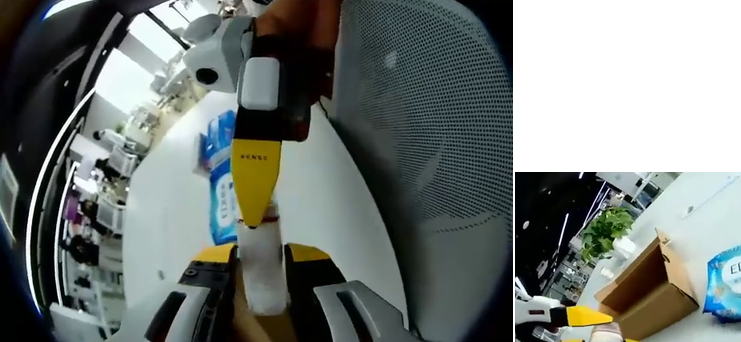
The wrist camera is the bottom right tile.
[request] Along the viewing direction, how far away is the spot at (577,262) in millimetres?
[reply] 4977 mm
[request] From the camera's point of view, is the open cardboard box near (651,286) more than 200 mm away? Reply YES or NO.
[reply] YES
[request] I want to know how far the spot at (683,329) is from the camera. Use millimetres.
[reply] 228 mm
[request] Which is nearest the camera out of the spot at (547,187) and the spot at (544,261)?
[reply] the spot at (547,187)
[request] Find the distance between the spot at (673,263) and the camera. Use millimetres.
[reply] 283 mm
